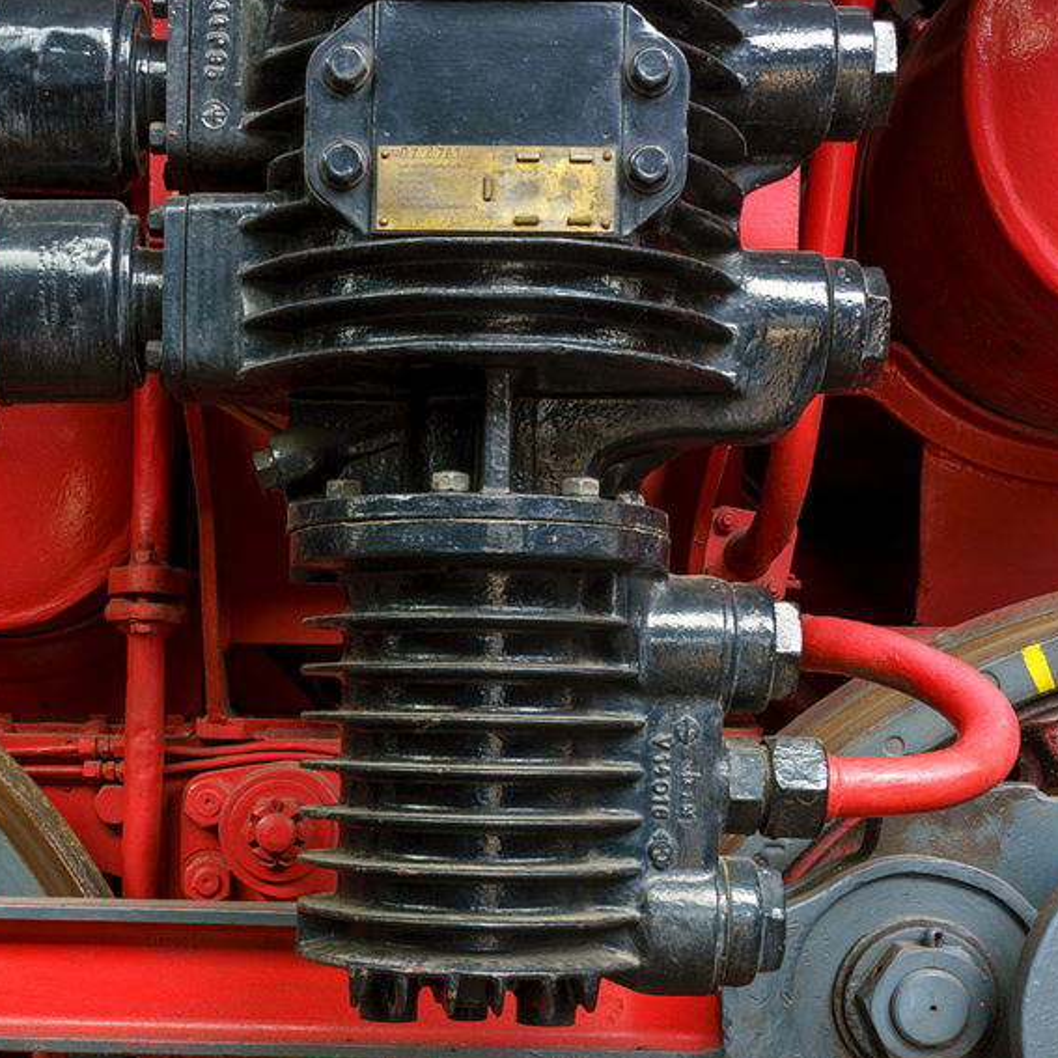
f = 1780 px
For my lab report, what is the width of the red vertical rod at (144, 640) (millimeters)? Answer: 39 millimeters
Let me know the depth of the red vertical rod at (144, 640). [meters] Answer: 1.916 meters
